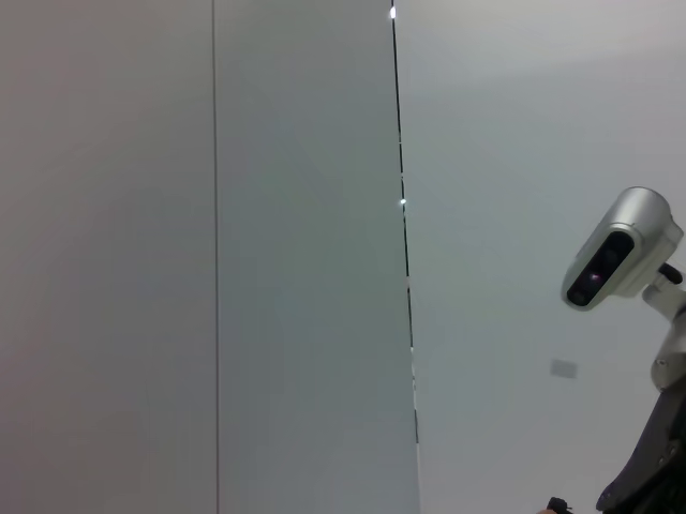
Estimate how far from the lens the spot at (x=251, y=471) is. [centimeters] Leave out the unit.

59.5

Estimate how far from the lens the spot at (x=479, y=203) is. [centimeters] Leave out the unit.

88.2

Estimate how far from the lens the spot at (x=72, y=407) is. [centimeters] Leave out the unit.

44.5

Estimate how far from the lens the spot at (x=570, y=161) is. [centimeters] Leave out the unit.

82.4

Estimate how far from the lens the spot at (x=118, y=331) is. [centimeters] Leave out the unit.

48.5

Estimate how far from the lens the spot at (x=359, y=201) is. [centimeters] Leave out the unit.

83.1

